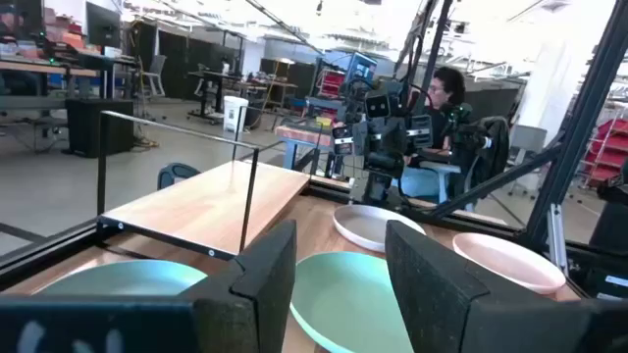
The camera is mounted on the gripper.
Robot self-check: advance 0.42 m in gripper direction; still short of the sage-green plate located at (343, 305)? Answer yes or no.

no

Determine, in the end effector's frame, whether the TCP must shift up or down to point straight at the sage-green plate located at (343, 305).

down

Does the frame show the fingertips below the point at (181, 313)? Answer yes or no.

no

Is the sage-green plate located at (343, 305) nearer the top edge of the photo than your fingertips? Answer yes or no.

no

